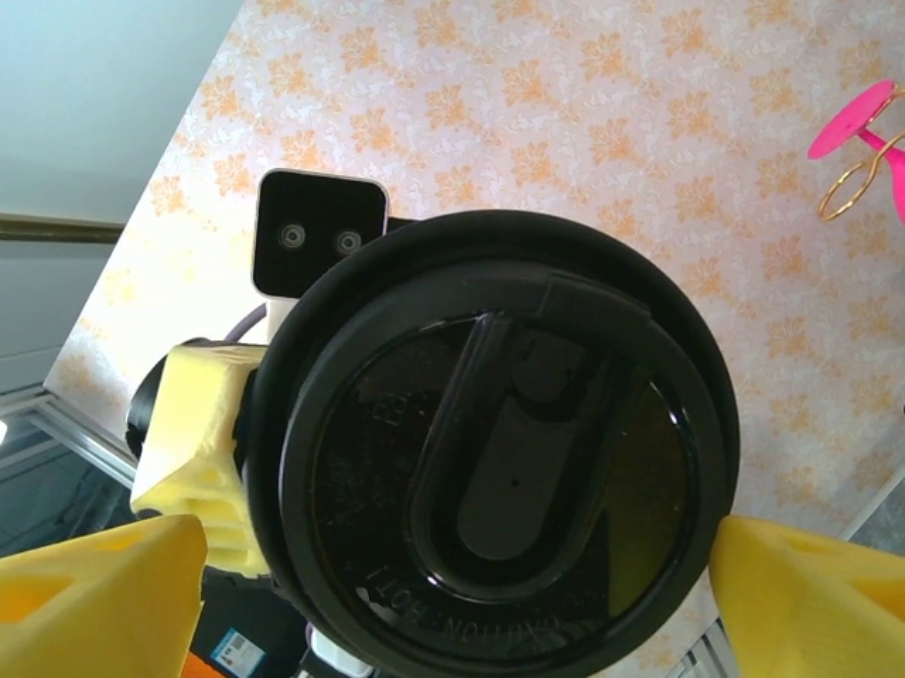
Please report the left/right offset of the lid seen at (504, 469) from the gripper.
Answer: Measured sideways from the fingers, the position of the lid seen at (504, 469) is 7 mm to the right.
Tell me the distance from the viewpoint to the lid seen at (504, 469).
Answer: The lid seen at (504, 469) sits 86 mm from the camera.
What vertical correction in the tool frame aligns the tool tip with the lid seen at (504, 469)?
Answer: The TCP, moving up or down in the tool frame to center on the lid seen at (504, 469), needs to go 16 mm up.
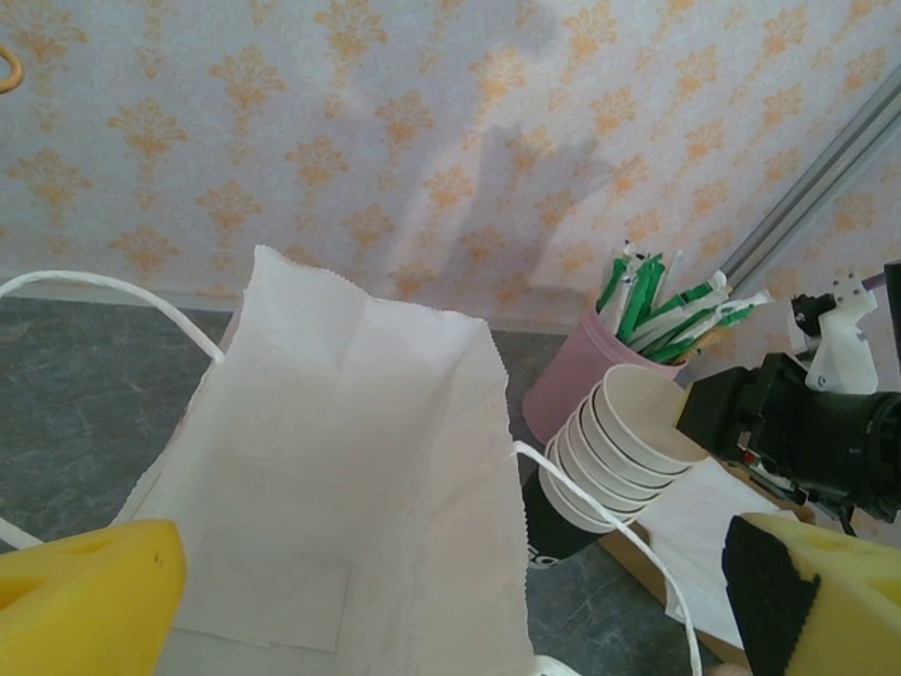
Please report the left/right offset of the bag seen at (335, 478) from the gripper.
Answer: Measured sideways from the fingers, the position of the bag seen at (335, 478) is 72 mm to the left.
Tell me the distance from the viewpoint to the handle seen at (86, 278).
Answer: The handle seen at (86, 278) sits 198 mm from the camera.
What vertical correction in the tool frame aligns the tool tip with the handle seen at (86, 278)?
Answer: The TCP, moving up or down in the tool frame to center on the handle seen at (86, 278), needs to go 6 mm up.
